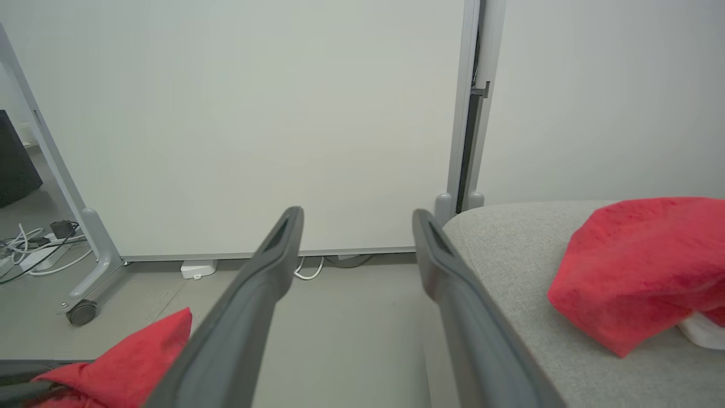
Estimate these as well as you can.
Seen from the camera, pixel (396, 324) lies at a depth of 64.2 cm.
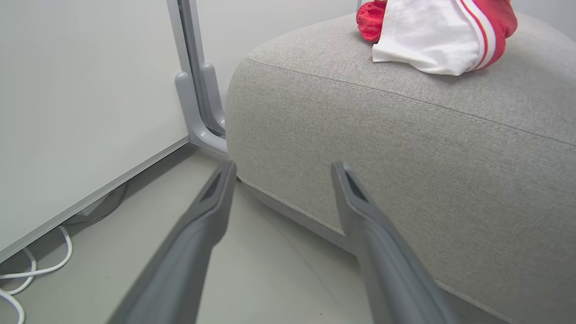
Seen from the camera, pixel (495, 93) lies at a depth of 22.9 cm.
